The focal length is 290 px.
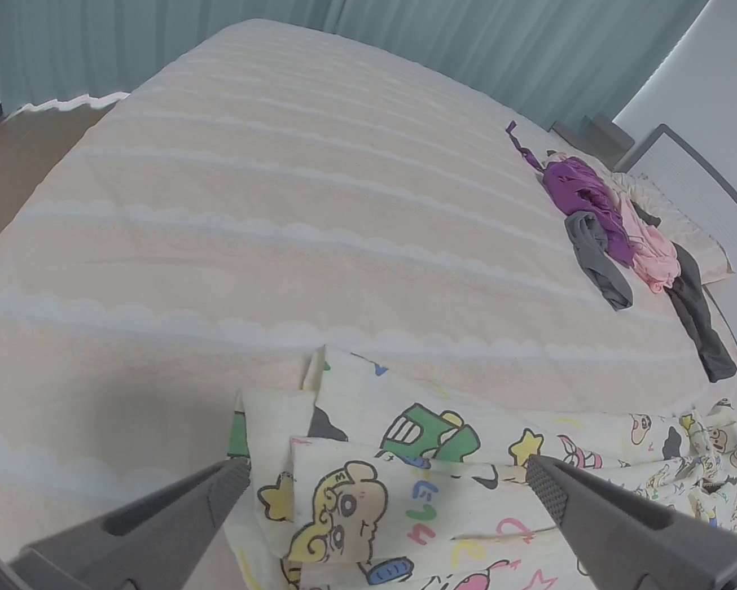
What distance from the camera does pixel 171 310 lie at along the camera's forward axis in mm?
136

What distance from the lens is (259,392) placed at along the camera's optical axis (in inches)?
4.95

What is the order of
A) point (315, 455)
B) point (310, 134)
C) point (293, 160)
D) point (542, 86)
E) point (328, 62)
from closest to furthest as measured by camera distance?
point (315, 455) → point (293, 160) → point (310, 134) → point (328, 62) → point (542, 86)

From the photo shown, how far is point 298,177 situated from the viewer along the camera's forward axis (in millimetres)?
233

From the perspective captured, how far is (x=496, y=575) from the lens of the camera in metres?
0.09

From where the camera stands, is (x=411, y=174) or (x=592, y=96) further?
(x=592, y=96)

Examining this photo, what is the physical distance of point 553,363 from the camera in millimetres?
201

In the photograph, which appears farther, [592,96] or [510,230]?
[592,96]

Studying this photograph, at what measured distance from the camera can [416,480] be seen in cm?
10.9

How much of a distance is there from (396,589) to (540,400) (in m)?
0.15

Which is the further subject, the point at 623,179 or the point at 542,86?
the point at 542,86

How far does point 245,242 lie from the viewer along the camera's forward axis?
17.6 cm

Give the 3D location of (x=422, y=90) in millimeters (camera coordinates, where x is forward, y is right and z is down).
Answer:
(599, 118, -477)

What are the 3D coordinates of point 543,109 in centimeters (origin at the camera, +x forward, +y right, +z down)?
(136.8, 97.9, -109.3)

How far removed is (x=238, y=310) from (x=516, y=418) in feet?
0.53

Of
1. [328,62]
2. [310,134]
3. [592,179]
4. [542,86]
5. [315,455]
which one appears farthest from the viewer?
[542,86]

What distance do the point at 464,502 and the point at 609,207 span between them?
543mm

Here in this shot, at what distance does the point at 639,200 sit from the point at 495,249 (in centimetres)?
134.8

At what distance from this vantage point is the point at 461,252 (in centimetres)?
24.3

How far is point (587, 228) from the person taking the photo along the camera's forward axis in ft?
1.29

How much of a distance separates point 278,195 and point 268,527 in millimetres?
206

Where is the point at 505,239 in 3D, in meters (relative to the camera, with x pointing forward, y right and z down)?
(0.287, 0.142, -0.060)

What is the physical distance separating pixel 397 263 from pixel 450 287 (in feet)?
0.14
